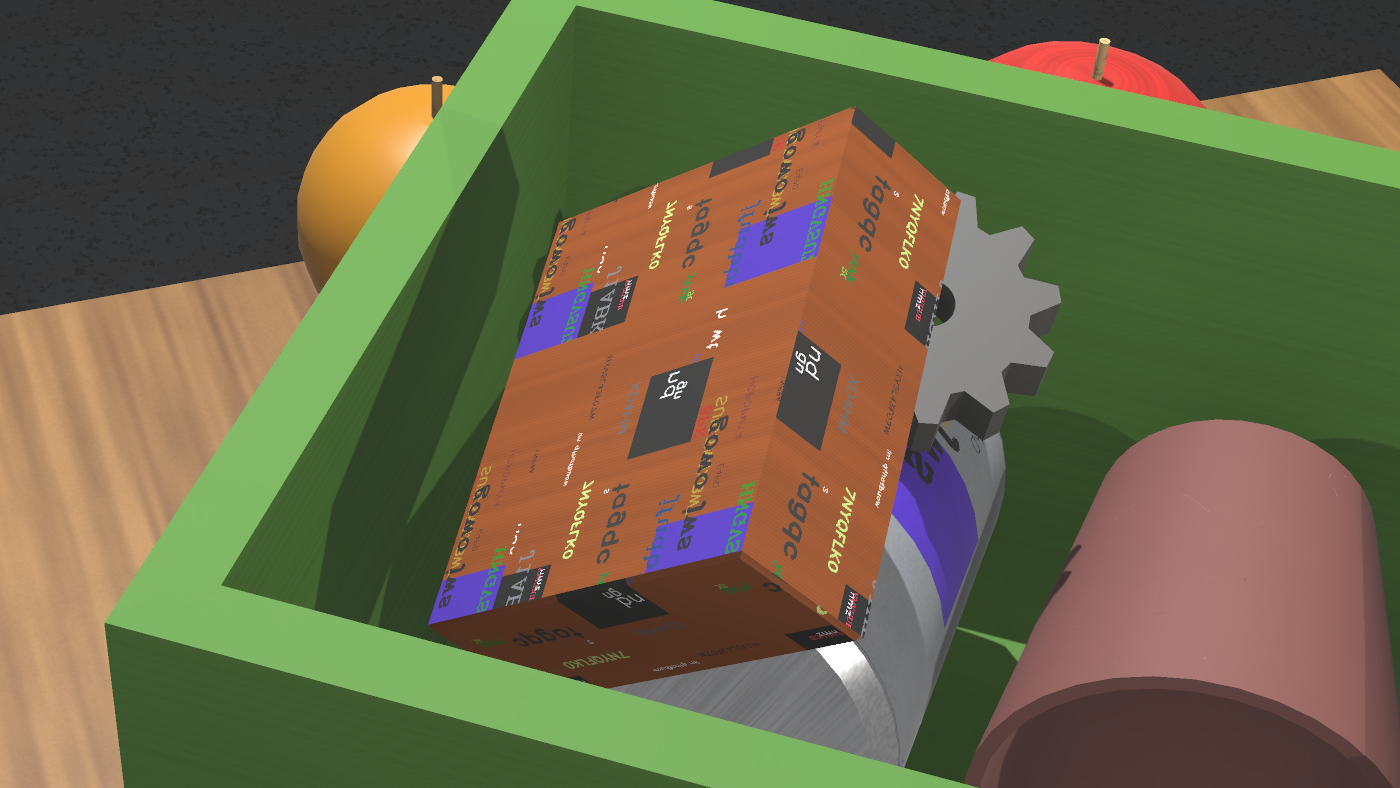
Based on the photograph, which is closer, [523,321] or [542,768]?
[542,768]

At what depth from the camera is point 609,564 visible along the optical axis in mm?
366

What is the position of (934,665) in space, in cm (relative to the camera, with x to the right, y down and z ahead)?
(4.3, 5.0, 44.6)

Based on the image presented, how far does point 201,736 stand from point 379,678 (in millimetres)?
34

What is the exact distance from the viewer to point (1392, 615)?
53.4 cm

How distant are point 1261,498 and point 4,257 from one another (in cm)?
163.7

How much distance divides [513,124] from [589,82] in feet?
0.136

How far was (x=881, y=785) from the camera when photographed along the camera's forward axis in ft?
1.129

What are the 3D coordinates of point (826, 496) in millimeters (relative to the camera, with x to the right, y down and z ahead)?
(19, 15, 360)

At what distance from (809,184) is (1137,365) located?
0.150m

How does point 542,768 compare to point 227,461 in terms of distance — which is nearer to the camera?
point 542,768

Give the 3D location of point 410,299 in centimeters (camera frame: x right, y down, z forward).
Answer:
(-5.1, -1.7, 42.6)

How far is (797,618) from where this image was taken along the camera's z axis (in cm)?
35.7

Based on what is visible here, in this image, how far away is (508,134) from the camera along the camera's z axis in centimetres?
46.4

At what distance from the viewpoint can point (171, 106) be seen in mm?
2124

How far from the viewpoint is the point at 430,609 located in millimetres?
494

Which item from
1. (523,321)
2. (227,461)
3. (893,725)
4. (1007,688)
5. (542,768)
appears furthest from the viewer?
(523,321)

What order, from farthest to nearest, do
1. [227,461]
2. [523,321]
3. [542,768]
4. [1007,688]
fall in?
1. [523,321]
2. [1007,688]
3. [227,461]
4. [542,768]

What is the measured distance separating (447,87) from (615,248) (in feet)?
0.567

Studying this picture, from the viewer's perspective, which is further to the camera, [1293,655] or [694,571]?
[1293,655]

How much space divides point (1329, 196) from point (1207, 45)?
192.4 centimetres

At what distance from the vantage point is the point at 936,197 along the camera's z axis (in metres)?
0.396

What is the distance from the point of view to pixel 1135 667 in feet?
1.377
